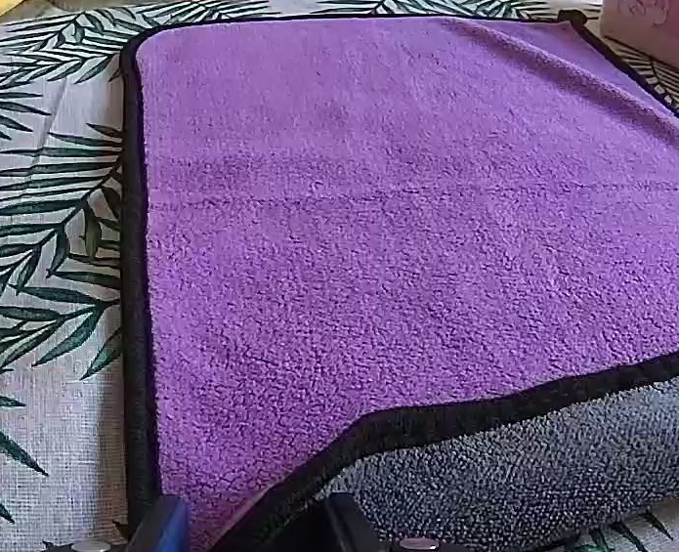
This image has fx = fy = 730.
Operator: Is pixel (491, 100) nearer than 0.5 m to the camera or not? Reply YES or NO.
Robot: YES.
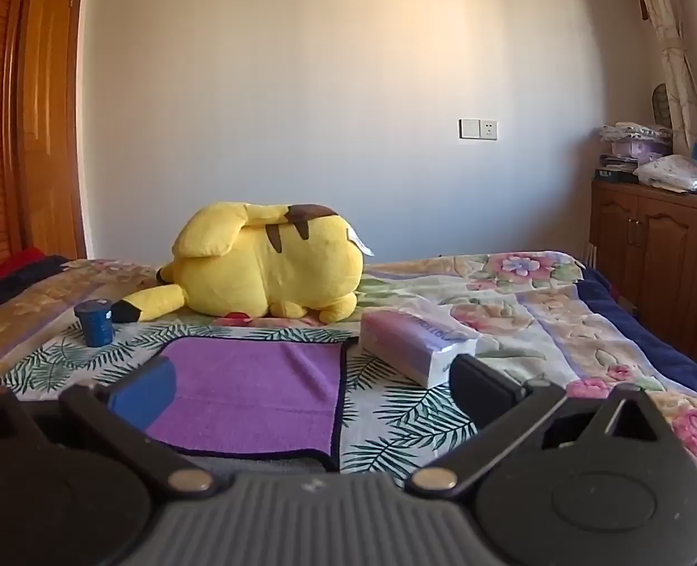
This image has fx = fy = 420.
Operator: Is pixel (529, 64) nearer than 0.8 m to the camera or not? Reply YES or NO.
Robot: NO.
